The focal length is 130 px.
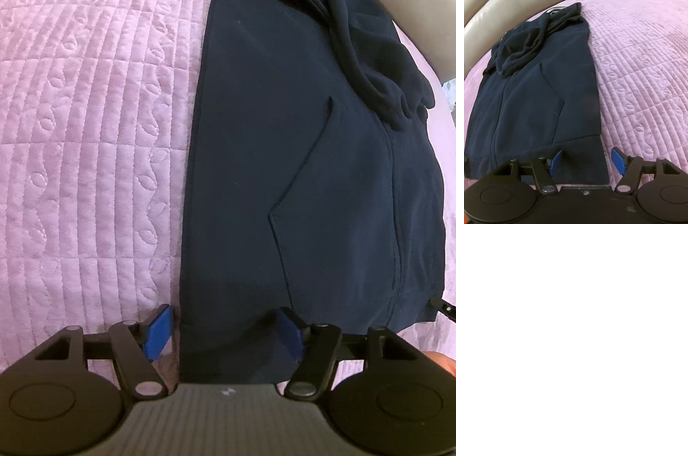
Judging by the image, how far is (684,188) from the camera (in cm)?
3.8

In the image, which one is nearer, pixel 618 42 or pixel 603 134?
pixel 603 134

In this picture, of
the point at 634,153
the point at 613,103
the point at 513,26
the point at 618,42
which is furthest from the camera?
the point at 513,26

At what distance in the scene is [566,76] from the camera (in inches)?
8.59

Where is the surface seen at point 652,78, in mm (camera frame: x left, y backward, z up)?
(-113, -162, 53)

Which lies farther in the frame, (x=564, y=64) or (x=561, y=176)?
(x=564, y=64)

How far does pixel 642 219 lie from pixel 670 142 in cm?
12.5

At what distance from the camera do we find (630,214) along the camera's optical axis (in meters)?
0.03

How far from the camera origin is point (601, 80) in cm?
19.6

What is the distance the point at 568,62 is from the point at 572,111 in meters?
0.11

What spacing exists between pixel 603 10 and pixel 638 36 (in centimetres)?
22.1

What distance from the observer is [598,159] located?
5.05 inches

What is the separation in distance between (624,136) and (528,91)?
0.19m

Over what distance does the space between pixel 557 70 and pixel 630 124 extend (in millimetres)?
163

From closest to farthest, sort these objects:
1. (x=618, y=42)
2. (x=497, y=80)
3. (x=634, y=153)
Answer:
(x=634, y=153), (x=618, y=42), (x=497, y=80)

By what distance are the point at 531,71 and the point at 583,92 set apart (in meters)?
0.15

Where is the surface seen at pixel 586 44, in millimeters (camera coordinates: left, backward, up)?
(-20, -244, 144)

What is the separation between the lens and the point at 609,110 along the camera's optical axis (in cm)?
16.9

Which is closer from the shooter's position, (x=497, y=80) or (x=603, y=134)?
(x=603, y=134)

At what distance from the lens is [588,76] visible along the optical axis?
202 mm

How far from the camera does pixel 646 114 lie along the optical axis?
0.477 feet

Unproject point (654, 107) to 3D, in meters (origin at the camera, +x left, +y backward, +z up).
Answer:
(-0.102, -0.144, 0.008)

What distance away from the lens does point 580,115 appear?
0.565 ft
